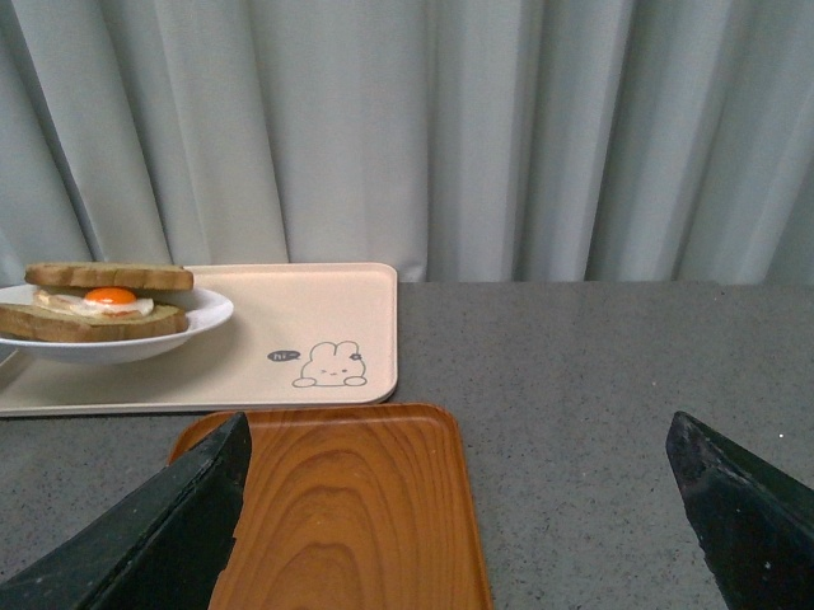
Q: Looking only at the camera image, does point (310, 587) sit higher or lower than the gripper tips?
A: lower
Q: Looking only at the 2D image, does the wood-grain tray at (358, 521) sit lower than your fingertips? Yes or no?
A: yes
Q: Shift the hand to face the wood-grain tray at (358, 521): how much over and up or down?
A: left by 4.2 centimetres, down by 22.6 centimetres
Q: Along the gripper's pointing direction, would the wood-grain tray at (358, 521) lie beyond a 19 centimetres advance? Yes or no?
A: no
